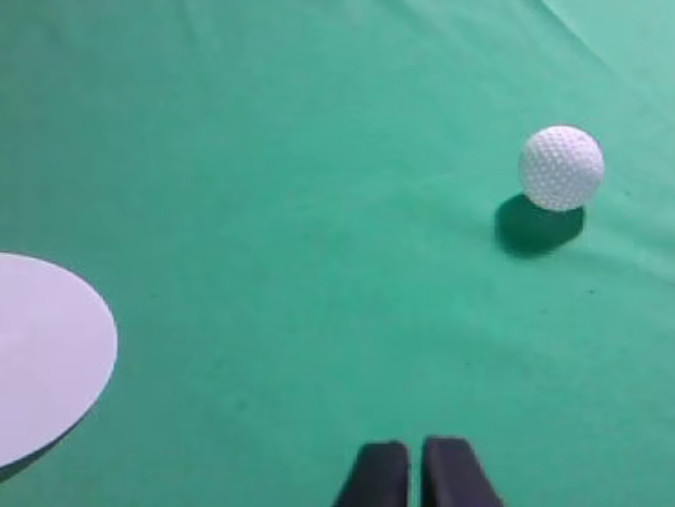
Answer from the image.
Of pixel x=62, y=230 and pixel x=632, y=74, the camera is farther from pixel x=632, y=74.
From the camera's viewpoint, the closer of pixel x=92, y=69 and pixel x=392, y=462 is pixel x=392, y=462.
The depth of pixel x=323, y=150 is 18.5 inches.
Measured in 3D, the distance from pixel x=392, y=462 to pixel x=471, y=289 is 11.2 inches.
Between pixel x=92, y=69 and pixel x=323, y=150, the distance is 6.5 inches.
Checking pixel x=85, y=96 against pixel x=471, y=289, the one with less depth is pixel x=471, y=289.
